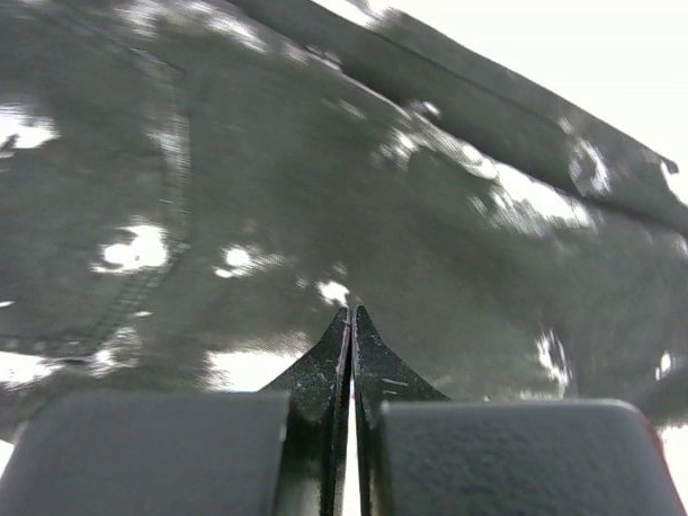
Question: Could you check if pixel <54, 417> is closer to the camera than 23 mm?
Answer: nope

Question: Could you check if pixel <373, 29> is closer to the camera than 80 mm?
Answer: nope

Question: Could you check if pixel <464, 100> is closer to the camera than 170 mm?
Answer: nope

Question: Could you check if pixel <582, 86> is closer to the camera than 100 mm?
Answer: nope

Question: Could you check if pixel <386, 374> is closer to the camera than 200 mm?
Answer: yep

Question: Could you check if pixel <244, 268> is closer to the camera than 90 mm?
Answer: nope

